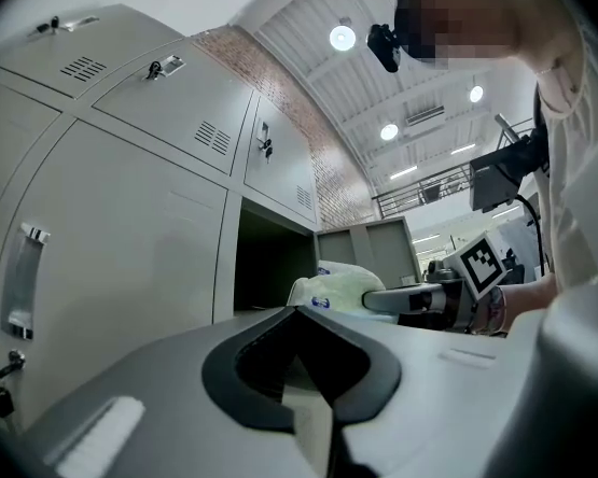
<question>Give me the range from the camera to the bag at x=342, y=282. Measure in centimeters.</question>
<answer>22.9</answer>
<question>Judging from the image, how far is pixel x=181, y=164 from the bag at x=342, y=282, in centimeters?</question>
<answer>29.6</answer>
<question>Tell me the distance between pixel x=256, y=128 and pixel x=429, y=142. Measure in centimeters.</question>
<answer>570.8</answer>
